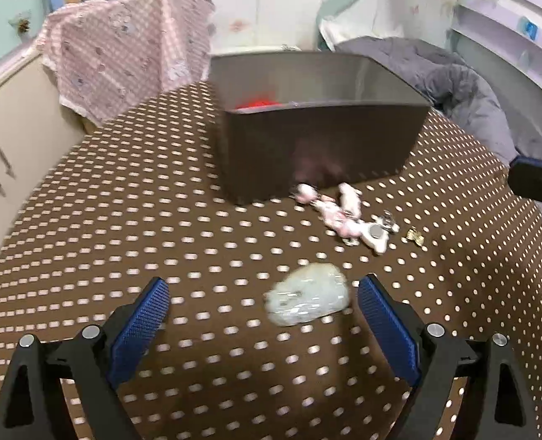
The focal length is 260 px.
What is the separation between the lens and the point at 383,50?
1.04 m

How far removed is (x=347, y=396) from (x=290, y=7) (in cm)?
167.9

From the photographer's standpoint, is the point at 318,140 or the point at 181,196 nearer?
the point at 318,140

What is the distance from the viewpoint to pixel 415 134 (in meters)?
0.16

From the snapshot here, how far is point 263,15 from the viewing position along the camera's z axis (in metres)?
1.15

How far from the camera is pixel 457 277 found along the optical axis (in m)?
0.14

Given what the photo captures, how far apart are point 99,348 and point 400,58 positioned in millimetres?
1457

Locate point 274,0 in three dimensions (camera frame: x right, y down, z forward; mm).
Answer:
(34, -1256, 1074)

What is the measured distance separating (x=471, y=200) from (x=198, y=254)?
0.23 m

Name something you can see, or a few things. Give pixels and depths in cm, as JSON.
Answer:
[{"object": "pale green jade pendant", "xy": [307, 295], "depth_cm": 12.3}, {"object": "polka-dot worktop", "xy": [103, 217], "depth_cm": 14.8}]

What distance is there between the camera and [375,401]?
0.305ft

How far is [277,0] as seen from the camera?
42.39 inches

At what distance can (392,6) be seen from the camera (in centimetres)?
110.3

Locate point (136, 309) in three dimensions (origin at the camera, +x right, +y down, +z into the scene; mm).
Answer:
(-50, 34, 82)

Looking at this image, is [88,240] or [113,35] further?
[113,35]

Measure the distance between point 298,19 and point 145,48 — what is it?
1.04 m

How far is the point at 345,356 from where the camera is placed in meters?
0.11

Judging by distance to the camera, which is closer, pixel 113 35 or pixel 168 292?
pixel 168 292
